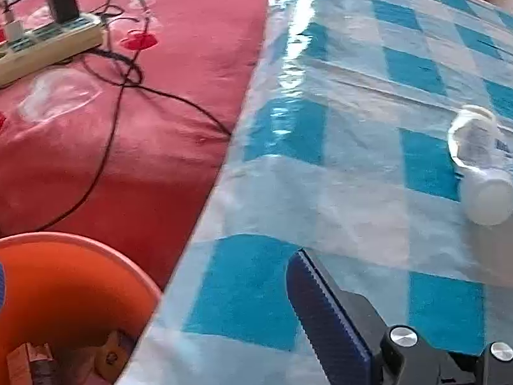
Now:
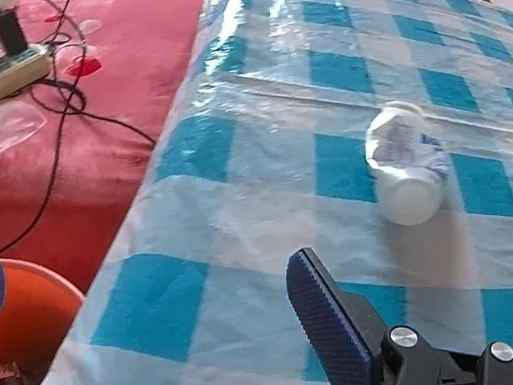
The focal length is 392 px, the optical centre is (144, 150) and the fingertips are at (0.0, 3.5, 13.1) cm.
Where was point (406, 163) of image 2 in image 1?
[486, 165]
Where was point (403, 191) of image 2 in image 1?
[487, 191]
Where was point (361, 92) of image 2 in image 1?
[435, 94]
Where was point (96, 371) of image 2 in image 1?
[194, 362]
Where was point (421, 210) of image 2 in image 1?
[499, 212]
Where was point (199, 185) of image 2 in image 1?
[297, 167]
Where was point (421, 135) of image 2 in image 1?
[496, 140]
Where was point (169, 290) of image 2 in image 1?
[275, 275]
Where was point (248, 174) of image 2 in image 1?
[343, 161]
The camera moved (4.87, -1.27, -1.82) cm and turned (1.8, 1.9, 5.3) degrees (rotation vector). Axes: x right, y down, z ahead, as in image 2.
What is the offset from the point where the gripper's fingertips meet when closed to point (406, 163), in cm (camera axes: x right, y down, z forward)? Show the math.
Same point in image 1: (486, 165)
Lens distortion: too large to triangulate
Depth by eye ≈ 19.9 cm
Right of the camera ≈ 15.9 cm
Down from the camera ≈ 0.8 cm
From the fingertips = (right, down, depth) - fingertips = (15.9, 0.8, 19.9) - (0.0, 3.5, 13.1) = (15.9, -2.7, 6.8) cm
Between the fingers? no
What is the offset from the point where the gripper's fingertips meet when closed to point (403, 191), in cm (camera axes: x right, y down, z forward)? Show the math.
Same point in image 1: (487, 191)
Lens distortion: too large to triangulate
Depth by eye ≈ 18.3 cm
Right of the camera ≈ 14.4 cm
Down from the camera ≈ 2.3 cm
From the fingertips = (right, down, depth) - fingertips = (14.4, 2.3, 18.3) - (0.0, 3.5, 13.1) = (14.4, -1.2, 5.2) cm
Between the fingers? no
